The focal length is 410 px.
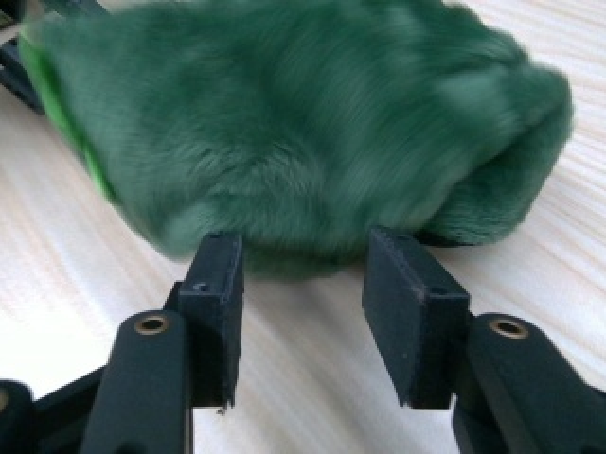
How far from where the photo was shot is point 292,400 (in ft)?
0.448

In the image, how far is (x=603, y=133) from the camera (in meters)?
0.197

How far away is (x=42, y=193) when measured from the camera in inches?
7.50

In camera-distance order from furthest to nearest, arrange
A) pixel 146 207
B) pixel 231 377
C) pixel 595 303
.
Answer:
pixel 595 303
pixel 146 207
pixel 231 377

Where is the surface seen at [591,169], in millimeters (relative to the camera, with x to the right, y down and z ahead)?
(122, -25, 186)

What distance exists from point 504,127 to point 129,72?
0.114 metres

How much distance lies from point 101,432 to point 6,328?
0.141 meters

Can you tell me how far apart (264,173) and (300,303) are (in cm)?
6.2

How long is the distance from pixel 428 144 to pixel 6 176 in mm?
203

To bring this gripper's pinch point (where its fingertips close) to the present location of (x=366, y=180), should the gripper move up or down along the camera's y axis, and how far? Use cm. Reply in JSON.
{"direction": "up", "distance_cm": 2.0}

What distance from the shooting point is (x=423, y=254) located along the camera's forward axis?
0.086 metres

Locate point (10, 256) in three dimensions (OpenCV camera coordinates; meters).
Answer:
(-0.130, 0.013, 0.171)

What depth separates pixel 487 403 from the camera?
0.067 metres

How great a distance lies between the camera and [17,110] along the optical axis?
228 millimetres

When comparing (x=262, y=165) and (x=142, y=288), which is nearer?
(x=262, y=165)

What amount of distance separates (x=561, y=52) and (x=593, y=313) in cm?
15.3

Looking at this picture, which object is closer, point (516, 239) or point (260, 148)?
point (260, 148)

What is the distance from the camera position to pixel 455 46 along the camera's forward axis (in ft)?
0.417

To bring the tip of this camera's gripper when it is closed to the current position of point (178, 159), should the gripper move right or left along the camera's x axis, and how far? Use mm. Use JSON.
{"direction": "left", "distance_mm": 36}

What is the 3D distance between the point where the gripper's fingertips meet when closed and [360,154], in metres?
0.038

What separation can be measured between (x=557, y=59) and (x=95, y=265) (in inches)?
9.94

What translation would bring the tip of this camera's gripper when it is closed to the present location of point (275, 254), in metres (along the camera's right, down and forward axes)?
(-0.006, 0.001, 0.003)

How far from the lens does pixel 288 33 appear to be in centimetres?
12.5

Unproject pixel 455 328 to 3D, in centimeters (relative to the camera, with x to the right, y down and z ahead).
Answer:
(2.6, 1.7, 7.3)

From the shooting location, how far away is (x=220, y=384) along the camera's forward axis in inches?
2.90

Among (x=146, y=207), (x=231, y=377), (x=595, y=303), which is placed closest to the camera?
(x=231, y=377)

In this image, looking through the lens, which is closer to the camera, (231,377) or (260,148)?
(231,377)
